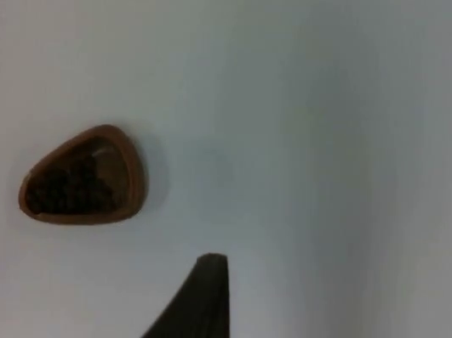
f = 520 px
- depth of the bowl at x=119, y=168: 41.1 centimeters
- the bowl at x=119, y=168_width: 9.3 centimeters
